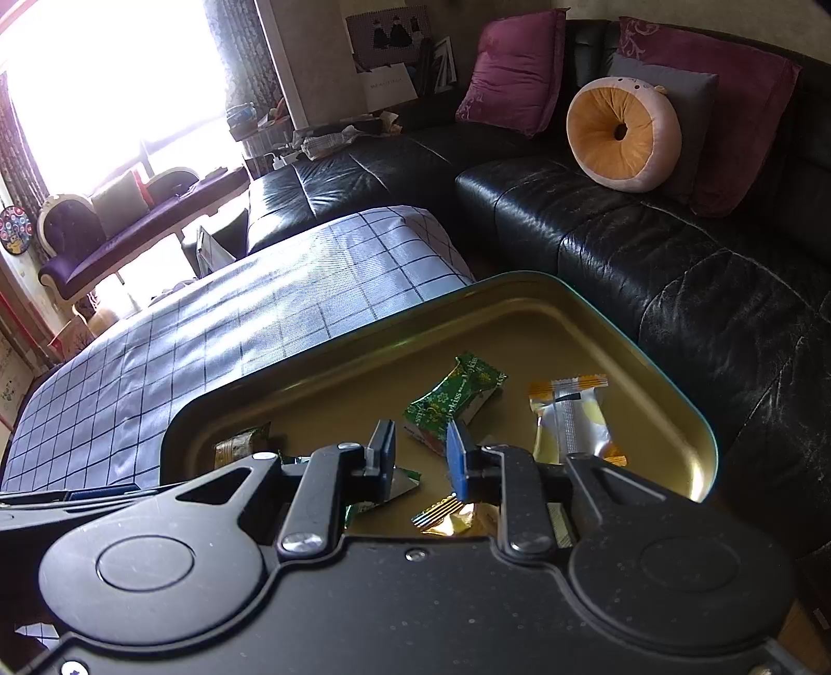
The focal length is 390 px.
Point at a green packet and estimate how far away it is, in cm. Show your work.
Location: (460, 394)
Endpoints: (417, 439), (484, 361)
Size in the image = sqrt((484 - 417)^2 + (439 - 361)^2) = 103 px
Physical size ≈ 6.0 cm
Distance from the camera = focal length * physical size / size in the image = 390 * 6.0 / 103 = 22.7 cm
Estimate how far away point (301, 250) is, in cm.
40.7
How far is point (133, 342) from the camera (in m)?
0.354
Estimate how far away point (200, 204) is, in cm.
200.8
